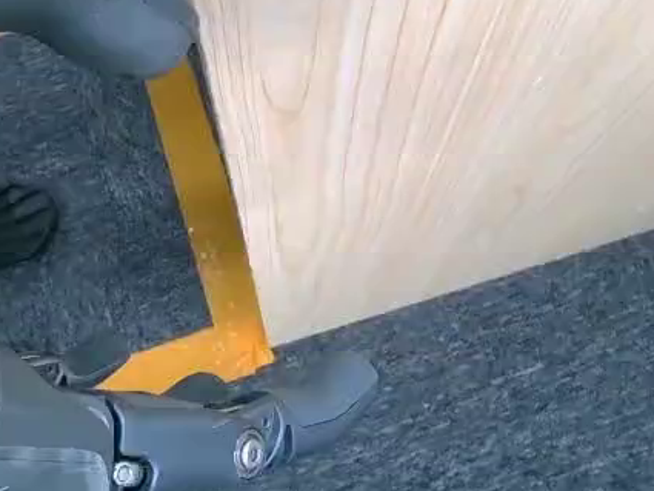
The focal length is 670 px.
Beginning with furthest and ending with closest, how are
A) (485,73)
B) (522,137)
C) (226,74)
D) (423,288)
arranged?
(423,288) > (522,137) > (485,73) > (226,74)

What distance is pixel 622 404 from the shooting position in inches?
30.53

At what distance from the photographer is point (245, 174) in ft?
1.01

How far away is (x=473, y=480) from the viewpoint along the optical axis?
736mm

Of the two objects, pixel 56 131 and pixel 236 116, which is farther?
pixel 56 131

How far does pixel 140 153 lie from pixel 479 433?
515mm

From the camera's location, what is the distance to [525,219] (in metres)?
0.58

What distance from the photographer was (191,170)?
2.755 feet

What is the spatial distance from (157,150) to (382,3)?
0.67 metres

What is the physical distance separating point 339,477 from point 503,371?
0.696 feet

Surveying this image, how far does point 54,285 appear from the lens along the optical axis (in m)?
0.77

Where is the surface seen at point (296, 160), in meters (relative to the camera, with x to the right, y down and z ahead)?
(-0.016, -0.040, 0.317)

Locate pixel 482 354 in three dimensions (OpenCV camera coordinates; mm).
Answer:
(163, 118, 778)

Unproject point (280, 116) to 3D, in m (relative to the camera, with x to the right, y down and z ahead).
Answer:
(-0.019, -0.053, 0.270)

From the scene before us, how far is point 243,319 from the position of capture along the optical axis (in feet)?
2.57

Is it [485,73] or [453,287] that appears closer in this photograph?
[485,73]

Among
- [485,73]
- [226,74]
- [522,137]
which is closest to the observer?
[226,74]

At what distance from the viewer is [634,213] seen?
0.72m

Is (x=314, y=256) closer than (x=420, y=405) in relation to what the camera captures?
Yes

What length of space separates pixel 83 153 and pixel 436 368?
0.50 meters

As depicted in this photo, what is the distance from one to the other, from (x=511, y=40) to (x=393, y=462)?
1.801 feet

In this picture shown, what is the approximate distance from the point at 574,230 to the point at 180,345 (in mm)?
431

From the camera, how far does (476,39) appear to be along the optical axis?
10.55 inches
